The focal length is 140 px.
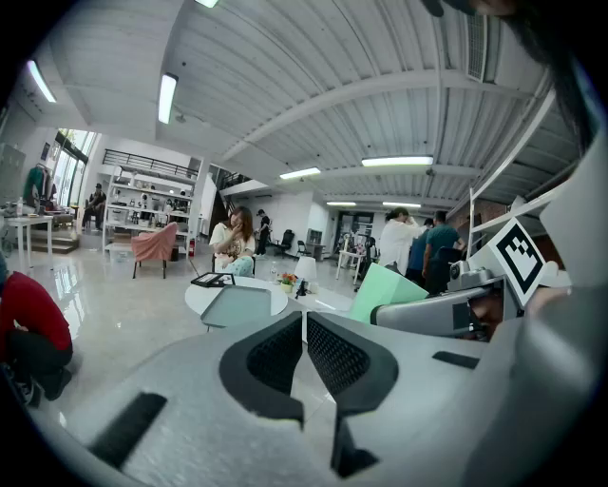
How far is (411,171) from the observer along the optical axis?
8.631 ft

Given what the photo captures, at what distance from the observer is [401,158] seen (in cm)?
190.8

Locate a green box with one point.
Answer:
[387,291]

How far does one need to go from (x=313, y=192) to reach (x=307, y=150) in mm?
2349

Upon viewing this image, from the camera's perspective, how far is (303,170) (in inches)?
125.09

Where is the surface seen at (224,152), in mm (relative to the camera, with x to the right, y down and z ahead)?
(-2141, -2434, 3216)

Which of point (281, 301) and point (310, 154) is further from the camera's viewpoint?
point (310, 154)

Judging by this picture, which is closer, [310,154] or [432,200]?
[310,154]

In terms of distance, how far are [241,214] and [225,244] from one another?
36.1 centimetres

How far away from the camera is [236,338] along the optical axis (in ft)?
0.208

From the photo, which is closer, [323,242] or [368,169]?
[368,169]

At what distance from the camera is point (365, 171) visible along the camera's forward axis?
10.299 ft

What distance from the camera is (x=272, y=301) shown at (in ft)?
2.128

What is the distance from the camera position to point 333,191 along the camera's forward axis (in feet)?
16.999

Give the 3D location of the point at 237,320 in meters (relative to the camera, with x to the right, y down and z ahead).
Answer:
(-0.235, 0.271, 0.441)

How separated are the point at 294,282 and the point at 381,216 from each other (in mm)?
4933

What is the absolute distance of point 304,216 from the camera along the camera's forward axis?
5317 millimetres

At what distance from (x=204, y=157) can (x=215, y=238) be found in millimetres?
3295
